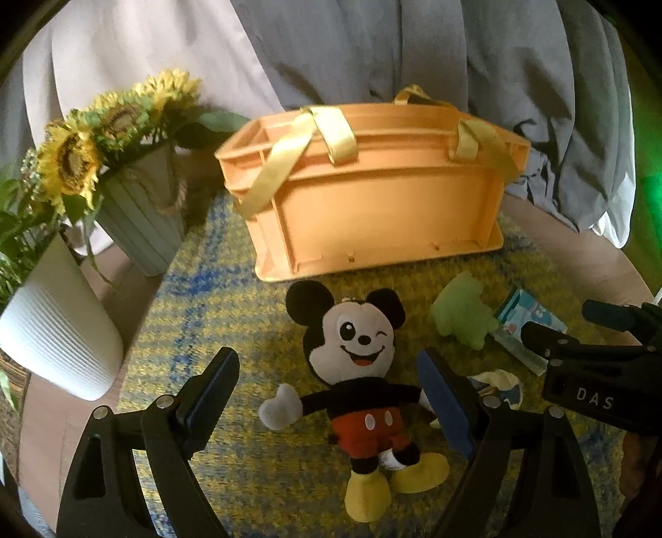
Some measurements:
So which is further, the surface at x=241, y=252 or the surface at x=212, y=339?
The surface at x=241, y=252.

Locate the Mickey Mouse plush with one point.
x=364, y=373

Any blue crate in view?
No.

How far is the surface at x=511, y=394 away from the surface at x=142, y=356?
32.2 cm.

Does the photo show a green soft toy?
Yes.

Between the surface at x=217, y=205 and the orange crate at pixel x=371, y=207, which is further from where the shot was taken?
The surface at x=217, y=205.

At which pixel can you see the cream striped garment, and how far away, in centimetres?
No cream striped garment in this image.

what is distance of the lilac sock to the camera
Can't see any lilac sock.

